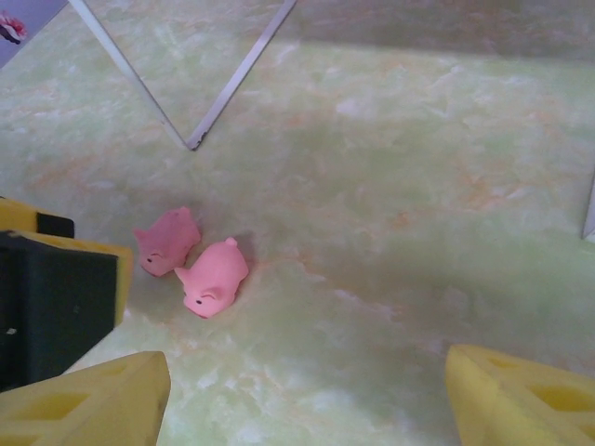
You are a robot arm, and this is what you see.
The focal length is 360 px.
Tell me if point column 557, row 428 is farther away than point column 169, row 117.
No.
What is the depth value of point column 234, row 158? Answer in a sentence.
The camera is 28 cm from point column 234, row 158.
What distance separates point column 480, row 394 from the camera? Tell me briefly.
Roughly 8 cm.
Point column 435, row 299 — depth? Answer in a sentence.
That's 20 cm.
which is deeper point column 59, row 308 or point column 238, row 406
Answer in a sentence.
Point column 238, row 406 is the more distant one.
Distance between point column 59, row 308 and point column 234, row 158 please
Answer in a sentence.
That's roughly 17 cm.
